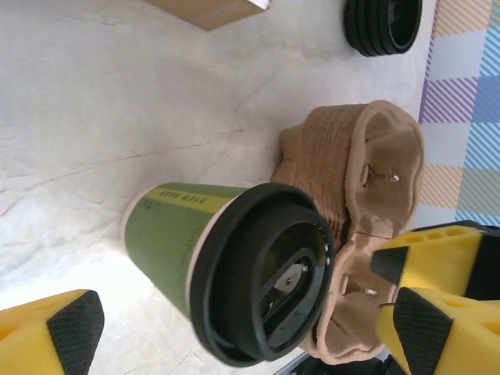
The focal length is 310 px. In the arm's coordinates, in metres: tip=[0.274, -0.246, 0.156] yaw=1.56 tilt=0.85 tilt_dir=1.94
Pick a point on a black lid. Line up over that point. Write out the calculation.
Black lid: at (264, 266)
Where the gripper would land: (81, 220)
Error right in the picture ~ 0.029 m
Error up in the picture ~ -0.002 m
Picture right, in the arm's axes = (cos(yaw), sin(yaw)) = (cos(1.56), sin(1.56)) = (0.011, 1.000)
Picture up, in the arm's axes = (-sin(yaw), cos(yaw)) = (-1.000, 0.011)
Move = error right * picture right + error up * picture up = 0.029 * (0.011, 1.000) + (-0.002) * (-1.000, 0.011) = (0.002, 0.029) m
New position = tip + move = (0.274, -0.246) + (0.002, 0.029) = (0.276, -0.217) m
Distance to move = sqrt(0.002**2 + 0.029**2) = 0.029 m
Already lined up (within 0.02 m)? 0.029 >= 0.02, so no
